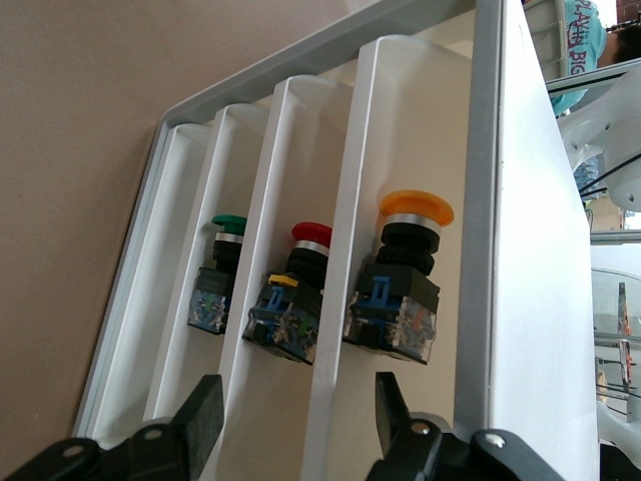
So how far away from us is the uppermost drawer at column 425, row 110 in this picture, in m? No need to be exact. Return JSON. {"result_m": 0.23}
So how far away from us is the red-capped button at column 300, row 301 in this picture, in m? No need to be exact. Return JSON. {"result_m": 0.21}
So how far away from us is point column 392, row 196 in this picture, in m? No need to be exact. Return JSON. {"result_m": 0.20}
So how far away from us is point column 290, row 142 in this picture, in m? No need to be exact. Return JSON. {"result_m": 0.24}
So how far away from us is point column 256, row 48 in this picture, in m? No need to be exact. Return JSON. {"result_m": 0.43}
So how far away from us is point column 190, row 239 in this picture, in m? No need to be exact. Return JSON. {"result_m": 0.27}
